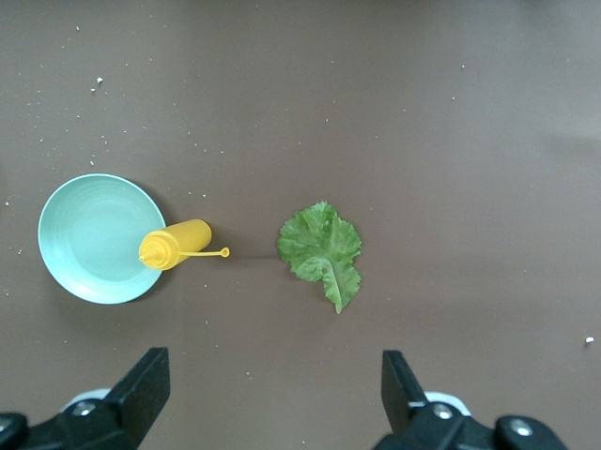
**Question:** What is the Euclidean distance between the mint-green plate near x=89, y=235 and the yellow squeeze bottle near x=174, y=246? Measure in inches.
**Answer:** 9.3

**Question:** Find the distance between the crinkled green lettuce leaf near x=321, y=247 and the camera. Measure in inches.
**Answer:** 21.6

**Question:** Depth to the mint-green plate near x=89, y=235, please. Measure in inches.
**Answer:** 22.1

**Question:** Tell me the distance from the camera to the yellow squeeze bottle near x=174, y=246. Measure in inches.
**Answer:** 16.2

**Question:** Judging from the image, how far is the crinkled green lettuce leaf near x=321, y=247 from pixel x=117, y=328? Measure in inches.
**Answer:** 14.0

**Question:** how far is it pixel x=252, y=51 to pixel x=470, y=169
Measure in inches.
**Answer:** 14.3

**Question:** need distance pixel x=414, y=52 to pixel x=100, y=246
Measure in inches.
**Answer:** 21.8

